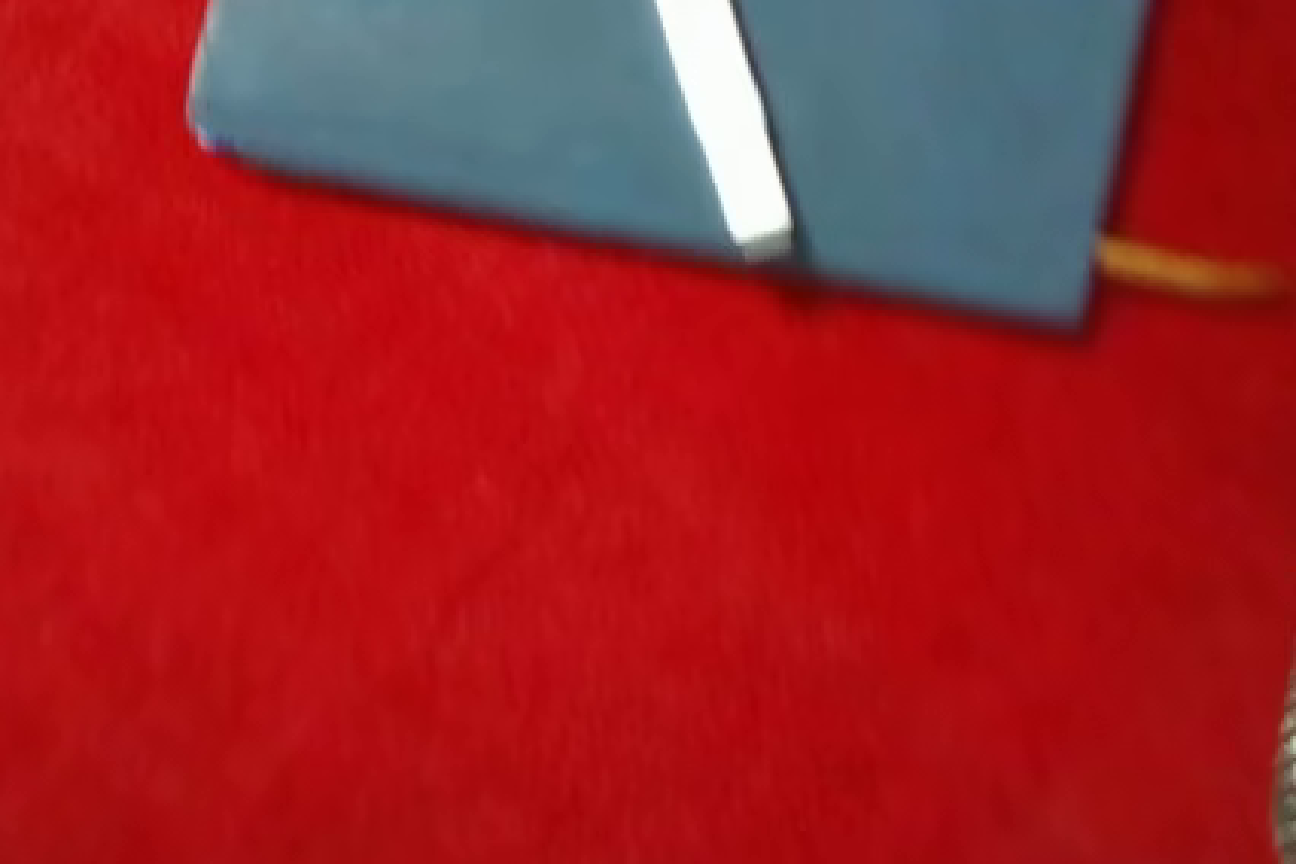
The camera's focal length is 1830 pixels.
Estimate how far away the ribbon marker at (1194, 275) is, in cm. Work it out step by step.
Physical span ≈ 4.5 cm
Endpoints: (1096, 255), (1278, 292)
Span in pixels = √((1278 − 1096)² + (292 − 255)²) = 186 px
Distance from the camera = focal length × physical span ÷ span in pixels = 1830 × 4.5 ÷ 186 = 44.3 cm
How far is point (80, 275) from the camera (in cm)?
44.5
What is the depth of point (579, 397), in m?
0.434
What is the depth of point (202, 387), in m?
0.440
